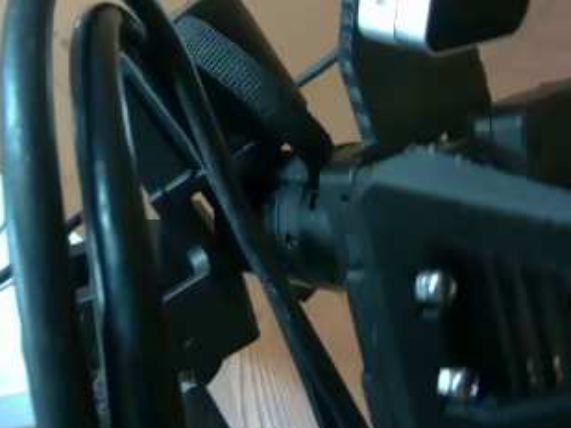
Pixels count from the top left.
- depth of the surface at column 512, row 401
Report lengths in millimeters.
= 131
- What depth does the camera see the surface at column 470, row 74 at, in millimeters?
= 204
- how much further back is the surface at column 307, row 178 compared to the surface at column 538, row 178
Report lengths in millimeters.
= 44
